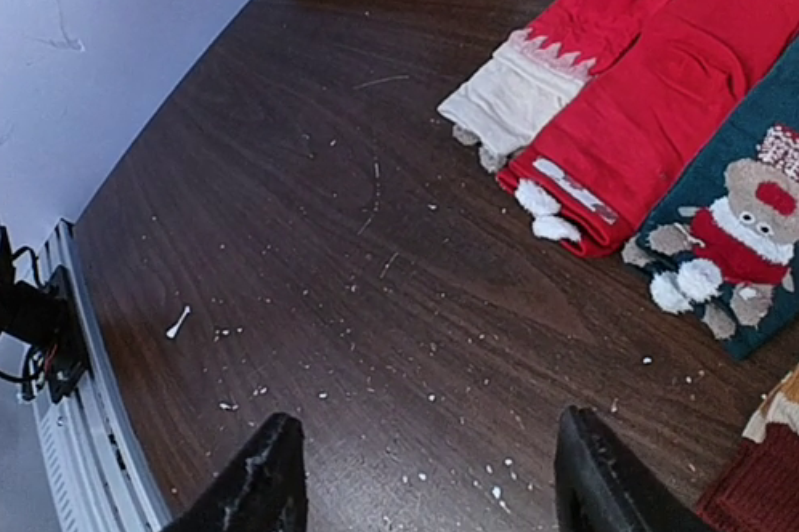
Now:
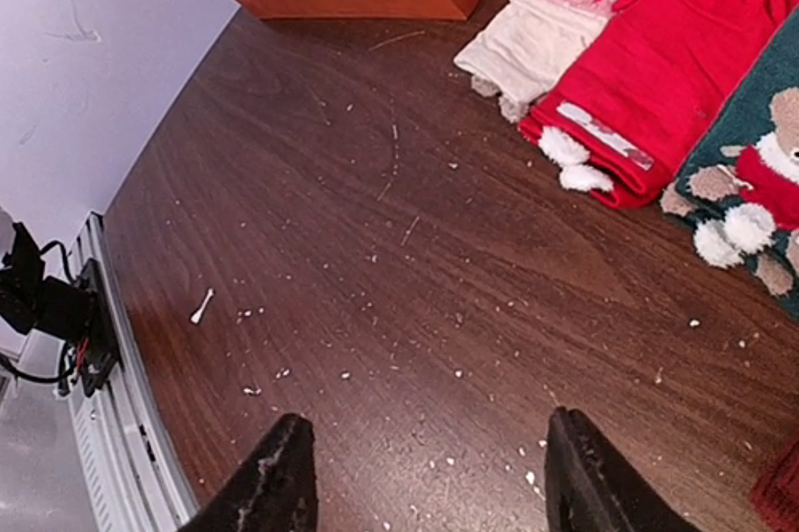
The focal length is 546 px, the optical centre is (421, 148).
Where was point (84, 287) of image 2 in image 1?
[53, 294]
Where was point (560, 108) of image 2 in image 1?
[536, 163]
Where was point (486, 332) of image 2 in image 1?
[459, 361]
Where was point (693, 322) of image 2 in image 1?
[646, 360]
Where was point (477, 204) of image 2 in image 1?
[453, 244]
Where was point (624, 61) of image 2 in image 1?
[596, 123]
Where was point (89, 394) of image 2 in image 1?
[56, 401]
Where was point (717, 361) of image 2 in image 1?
[666, 394]
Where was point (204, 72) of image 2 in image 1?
[184, 91]
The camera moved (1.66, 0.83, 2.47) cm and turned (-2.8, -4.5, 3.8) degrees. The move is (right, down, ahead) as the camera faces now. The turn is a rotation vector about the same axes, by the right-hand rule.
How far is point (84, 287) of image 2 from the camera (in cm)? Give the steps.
Same point in image 1: (53, 294)
Lens distortion: too large to triangulate
Depth by eye ≈ 53.4 cm
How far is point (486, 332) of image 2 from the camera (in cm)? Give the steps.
Same point in image 1: (459, 361)
Lens distortion: too large to triangulate
Depth by eye ≈ 24.2 cm
